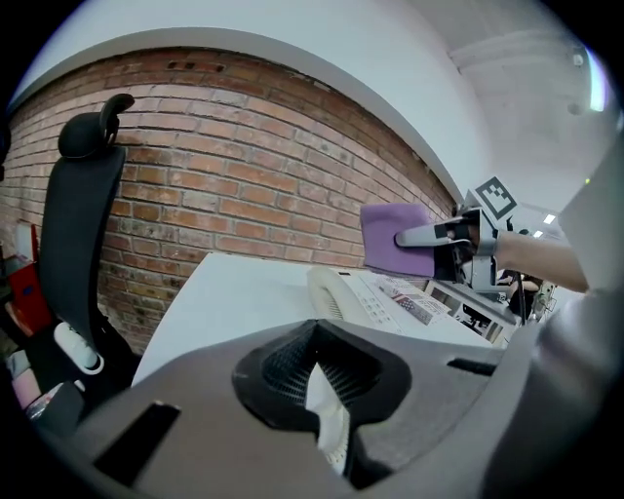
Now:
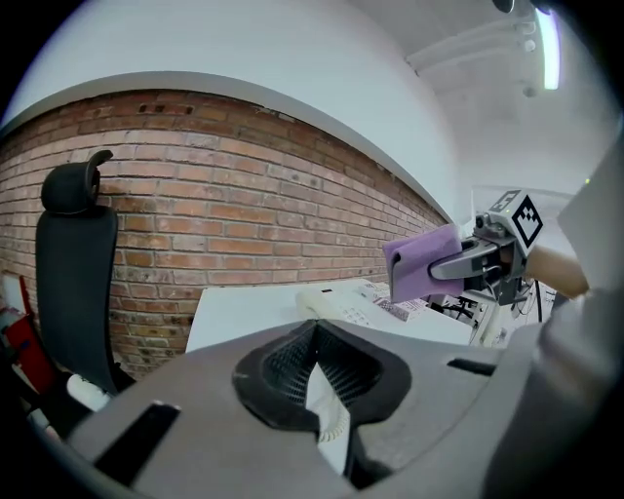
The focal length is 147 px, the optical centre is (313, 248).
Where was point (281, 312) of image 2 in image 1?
[287, 289]
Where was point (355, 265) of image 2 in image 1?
hidden
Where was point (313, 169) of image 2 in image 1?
[345, 142]
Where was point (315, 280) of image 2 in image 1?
[330, 264]
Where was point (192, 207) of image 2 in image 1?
[209, 163]
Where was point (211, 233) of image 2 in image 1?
[224, 193]
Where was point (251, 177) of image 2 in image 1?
[276, 140]
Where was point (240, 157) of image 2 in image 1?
[267, 118]
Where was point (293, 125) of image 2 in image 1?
[328, 94]
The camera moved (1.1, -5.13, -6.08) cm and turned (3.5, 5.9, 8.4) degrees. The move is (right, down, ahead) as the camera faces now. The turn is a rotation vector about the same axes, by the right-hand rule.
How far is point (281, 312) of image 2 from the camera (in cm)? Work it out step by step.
Same point in image 1: (287, 289)
Lens distortion: small
Corrected for the turn = (287, 289) rotated by (-3.5, -5.9, -8.4) degrees = (278, 305)
Parallax in y = 305 - 312 = -7 px, too small to triangulate
Estimated depth ≈ 41.1 cm
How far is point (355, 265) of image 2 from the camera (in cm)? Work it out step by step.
Same point in image 1: hidden, so can't triangulate
Estimated depth ≈ 82.5 cm
